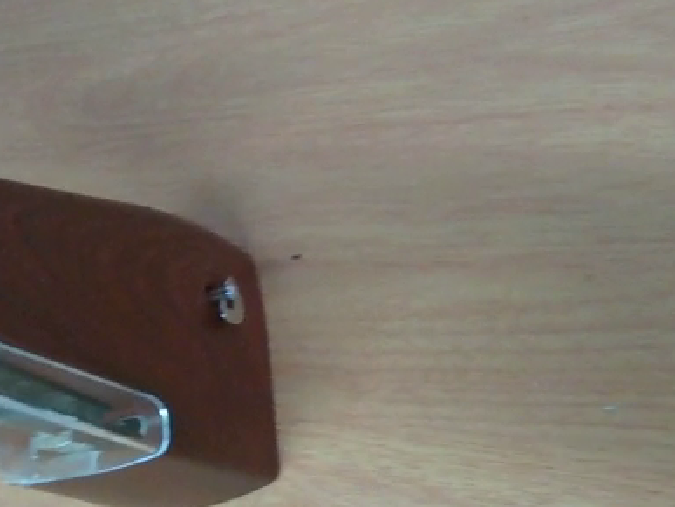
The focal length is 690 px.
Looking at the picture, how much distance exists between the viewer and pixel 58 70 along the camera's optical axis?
1.302 feet

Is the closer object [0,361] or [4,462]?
[0,361]

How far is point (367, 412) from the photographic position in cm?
25.8

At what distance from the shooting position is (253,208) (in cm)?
31.0

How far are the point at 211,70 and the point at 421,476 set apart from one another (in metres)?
0.222

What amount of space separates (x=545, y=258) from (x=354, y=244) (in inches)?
2.91

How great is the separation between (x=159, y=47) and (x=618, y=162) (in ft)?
0.780

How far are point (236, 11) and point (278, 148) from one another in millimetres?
89

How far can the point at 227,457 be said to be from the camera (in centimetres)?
23.6

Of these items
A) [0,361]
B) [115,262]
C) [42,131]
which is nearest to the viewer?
[0,361]

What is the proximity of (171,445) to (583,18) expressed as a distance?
0.730ft

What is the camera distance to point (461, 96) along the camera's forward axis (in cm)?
29.1

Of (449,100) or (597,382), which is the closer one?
(597,382)

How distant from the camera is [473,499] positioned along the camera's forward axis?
23.4cm

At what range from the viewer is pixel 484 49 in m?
0.294

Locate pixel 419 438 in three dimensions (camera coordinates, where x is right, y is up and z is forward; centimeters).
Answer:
(3.0, -6.7, 24.8)

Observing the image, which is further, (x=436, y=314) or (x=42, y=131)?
(x=42, y=131)

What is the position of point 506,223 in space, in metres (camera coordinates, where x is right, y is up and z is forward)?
(0.062, 0.011, 0.264)

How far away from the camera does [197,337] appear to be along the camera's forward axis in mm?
240

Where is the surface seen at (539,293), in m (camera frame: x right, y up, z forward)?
(0.071, -0.015, 0.251)

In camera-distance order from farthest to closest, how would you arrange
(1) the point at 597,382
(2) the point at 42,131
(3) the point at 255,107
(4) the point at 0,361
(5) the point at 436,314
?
(2) the point at 42,131 > (3) the point at 255,107 > (5) the point at 436,314 > (1) the point at 597,382 > (4) the point at 0,361

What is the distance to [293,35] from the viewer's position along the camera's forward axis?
33.5 cm

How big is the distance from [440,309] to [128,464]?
4.97 inches
